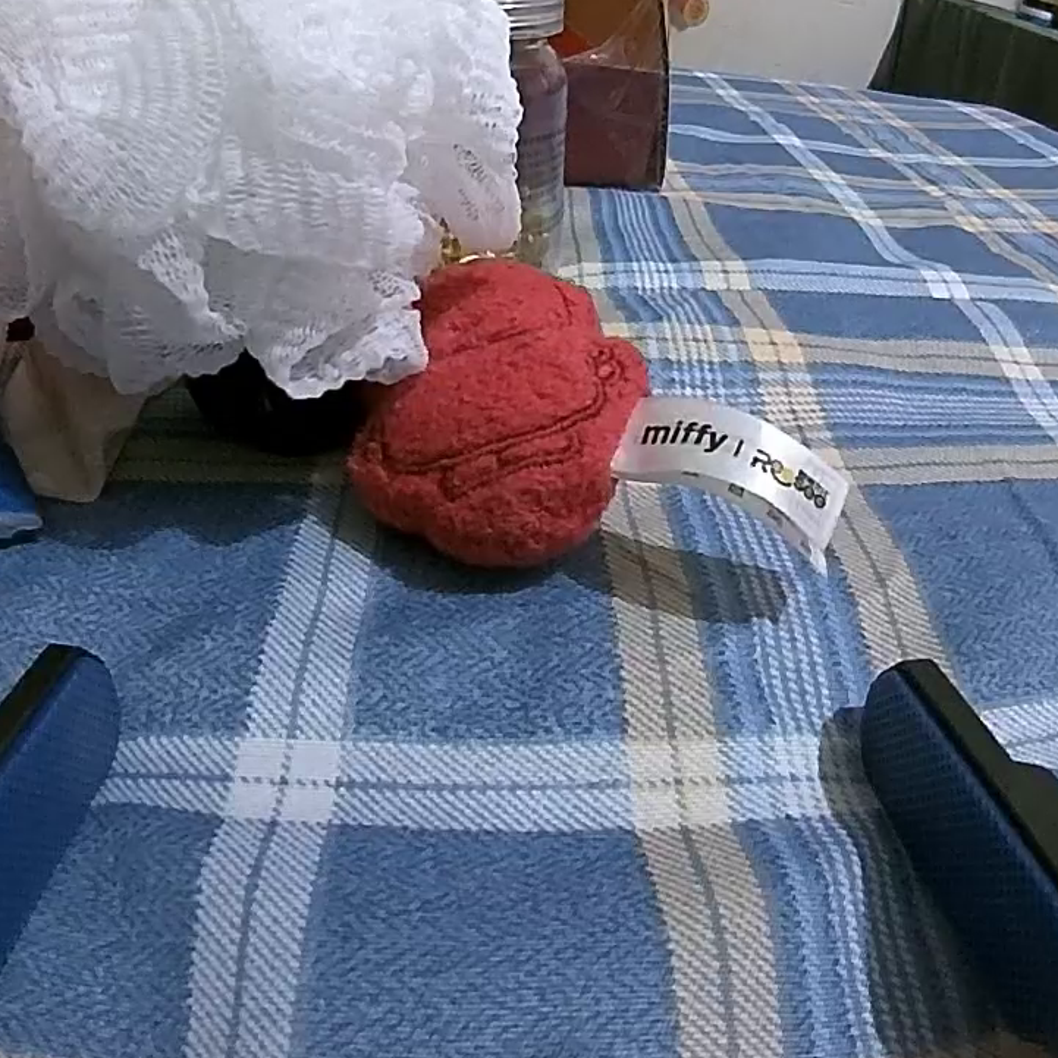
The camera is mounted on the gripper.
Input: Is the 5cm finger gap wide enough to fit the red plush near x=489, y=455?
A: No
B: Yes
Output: B: Yes
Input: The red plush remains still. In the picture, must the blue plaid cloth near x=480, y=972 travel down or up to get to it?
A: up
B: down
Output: A: up
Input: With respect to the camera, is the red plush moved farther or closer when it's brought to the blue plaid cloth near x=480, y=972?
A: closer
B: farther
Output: A: closer
